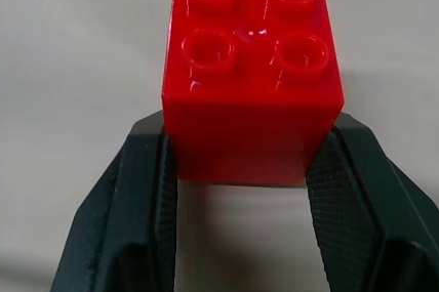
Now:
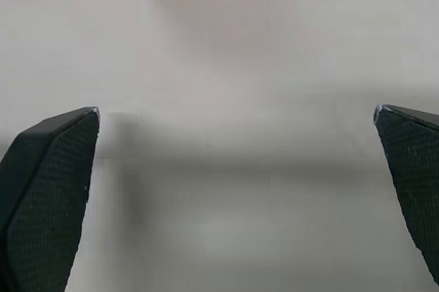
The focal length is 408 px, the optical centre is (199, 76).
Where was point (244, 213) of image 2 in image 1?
out of view
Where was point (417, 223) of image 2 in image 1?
on the gripper
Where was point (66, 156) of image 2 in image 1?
on the gripper
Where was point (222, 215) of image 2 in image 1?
out of view
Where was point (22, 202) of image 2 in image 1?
on the gripper
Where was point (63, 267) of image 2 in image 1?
on the gripper
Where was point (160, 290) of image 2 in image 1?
out of view
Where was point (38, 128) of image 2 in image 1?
on the gripper
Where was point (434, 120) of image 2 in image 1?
on the gripper
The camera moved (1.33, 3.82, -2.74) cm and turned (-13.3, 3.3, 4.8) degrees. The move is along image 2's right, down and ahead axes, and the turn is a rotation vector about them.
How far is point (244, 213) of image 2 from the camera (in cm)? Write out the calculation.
In image 1: out of view, so can't triangulate
Depth by eye ~ 10.5 cm
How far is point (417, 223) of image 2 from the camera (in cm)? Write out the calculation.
In image 1: it moves with the camera, so can't triangulate
Depth by eye ~ 8.1 cm
